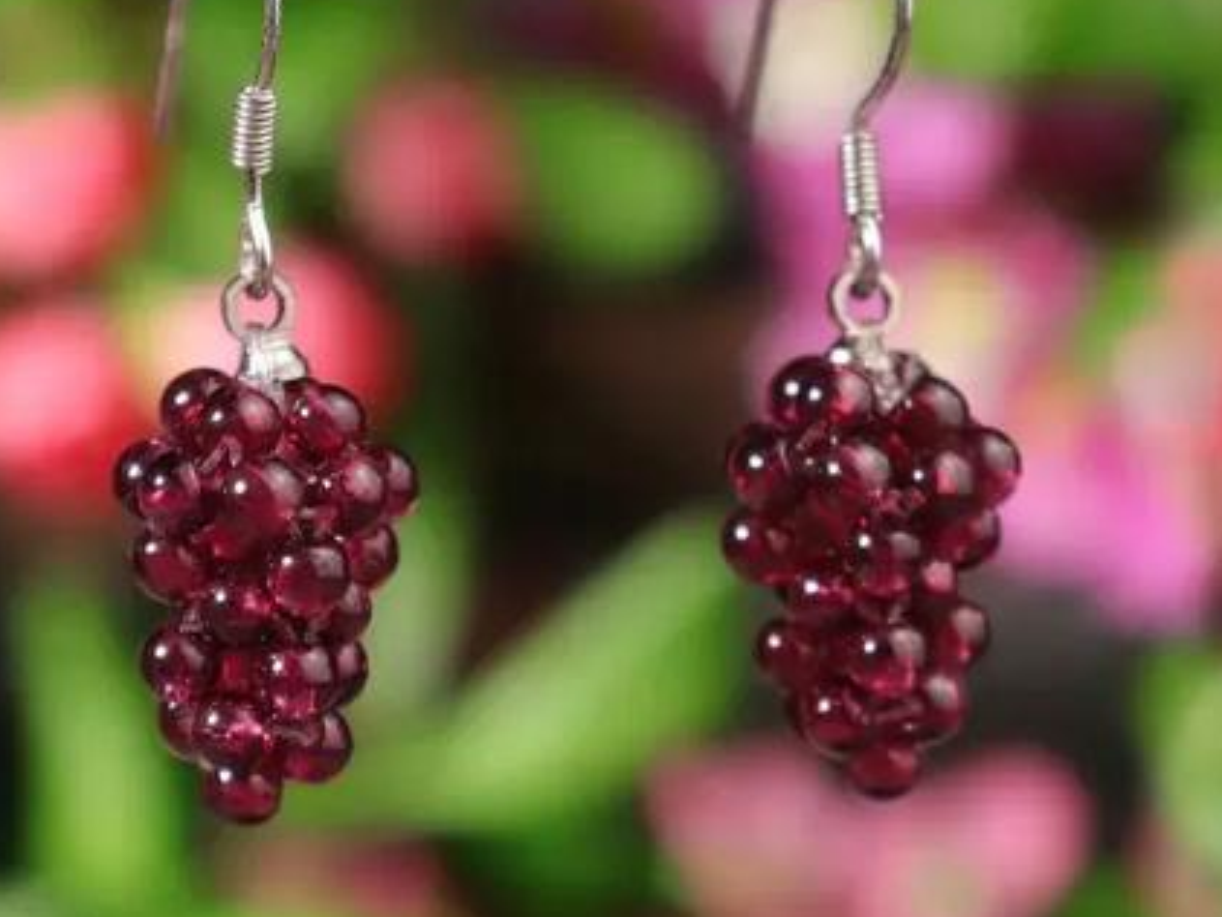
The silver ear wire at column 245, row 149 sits 173 millimeters from the camera.
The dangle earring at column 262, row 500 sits 168 millimeters from the camera.
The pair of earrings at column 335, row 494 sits 171 millimeters from the camera.
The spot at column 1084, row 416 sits 265 millimeters from the camera.
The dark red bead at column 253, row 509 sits 169 millimeters from the camera.
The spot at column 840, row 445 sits 175 millimeters from the camera.
